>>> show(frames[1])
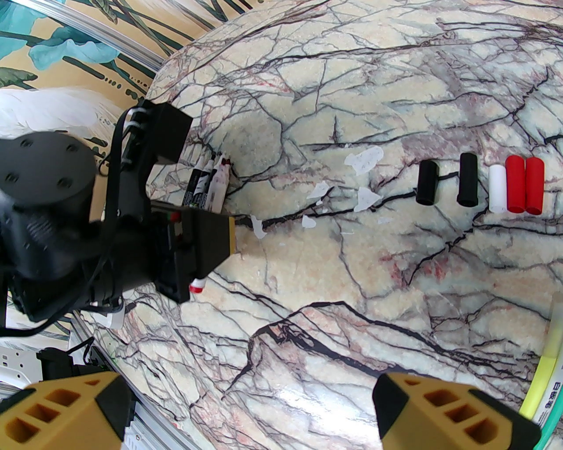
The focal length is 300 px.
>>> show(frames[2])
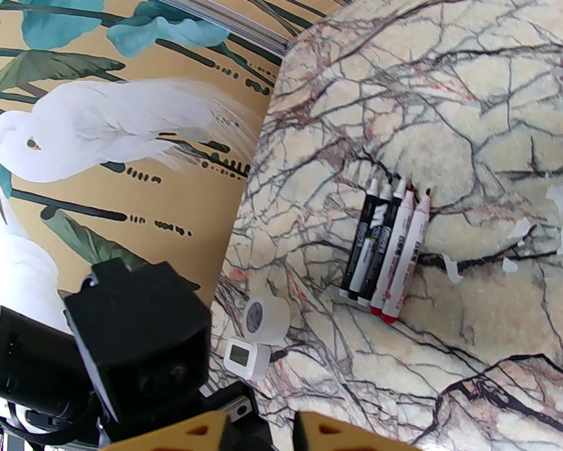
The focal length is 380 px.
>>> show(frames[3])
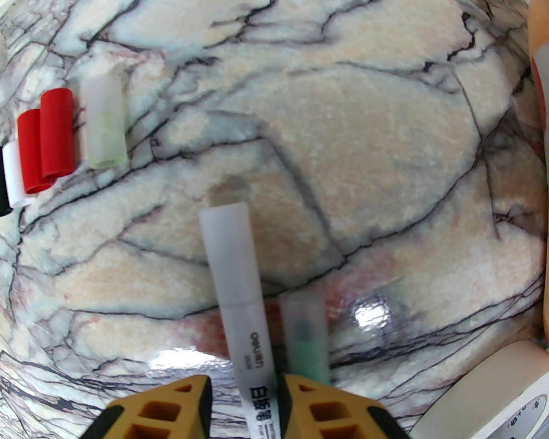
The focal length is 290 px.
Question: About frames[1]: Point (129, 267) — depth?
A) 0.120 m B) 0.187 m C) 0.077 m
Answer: B

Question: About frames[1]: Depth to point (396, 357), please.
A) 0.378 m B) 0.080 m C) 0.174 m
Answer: C

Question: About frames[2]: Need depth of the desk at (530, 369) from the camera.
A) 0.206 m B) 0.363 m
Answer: A

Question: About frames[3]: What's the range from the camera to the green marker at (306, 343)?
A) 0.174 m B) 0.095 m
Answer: B

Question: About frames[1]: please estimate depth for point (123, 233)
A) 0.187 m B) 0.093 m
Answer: A

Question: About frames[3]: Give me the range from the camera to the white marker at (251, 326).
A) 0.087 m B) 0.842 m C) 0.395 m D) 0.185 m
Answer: A

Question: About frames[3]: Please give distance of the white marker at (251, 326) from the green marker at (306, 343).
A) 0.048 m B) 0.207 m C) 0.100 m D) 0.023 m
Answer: D

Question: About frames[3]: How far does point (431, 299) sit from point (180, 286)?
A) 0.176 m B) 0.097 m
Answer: B

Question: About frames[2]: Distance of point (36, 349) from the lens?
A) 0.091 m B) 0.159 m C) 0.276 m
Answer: B

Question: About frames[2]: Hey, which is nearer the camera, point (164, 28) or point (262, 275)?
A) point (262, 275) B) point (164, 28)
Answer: A

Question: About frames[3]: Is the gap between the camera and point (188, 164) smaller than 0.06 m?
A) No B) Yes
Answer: A

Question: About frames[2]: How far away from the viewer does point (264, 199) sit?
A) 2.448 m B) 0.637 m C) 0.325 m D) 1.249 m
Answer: B

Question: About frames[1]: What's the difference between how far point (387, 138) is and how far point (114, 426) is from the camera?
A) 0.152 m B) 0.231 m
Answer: A

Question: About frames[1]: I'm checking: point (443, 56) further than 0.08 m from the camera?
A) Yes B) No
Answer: A

